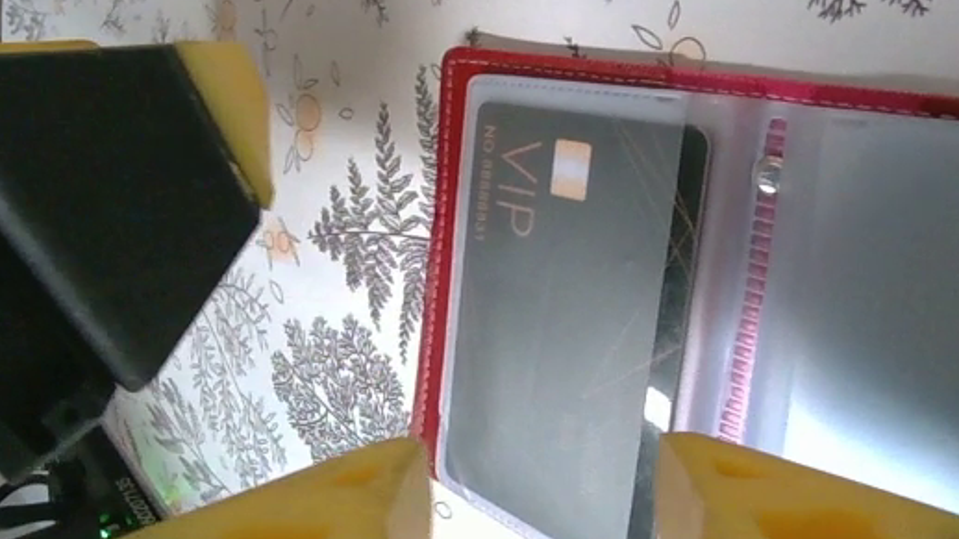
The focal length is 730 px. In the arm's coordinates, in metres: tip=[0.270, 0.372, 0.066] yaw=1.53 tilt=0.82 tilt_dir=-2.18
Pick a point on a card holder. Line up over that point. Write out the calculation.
Card holder: pixel (956, 304)
Going straight down, the gripper lands at: (725, 379)
Error right in the picture ~ 0.036 m
Error up in the picture ~ 0.017 m
Picture right, in the arm's axes = (cos(yaw), sin(yaw)) = (cos(1.53), sin(1.53)) = (0.041, 0.999)
Picture up, in the arm's axes = (-sin(yaw), cos(yaw)) = (-0.999, 0.041)
Move = error right * picture right + error up * picture up = 0.036 * (0.041, 0.999) + 0.017 * (-0.999, 0.041) = (-0.016, 0.037) m
Goal = tip + move = (0.270, 0.372) + (-0.016, 0.037) = (0.254, 0.409) m
Distance to move = sqrt((-0.016)**2 + 0.037**2) = 0.040 m
Lined up already (within 0.02 m)? 0.040 >= 0.02, so no
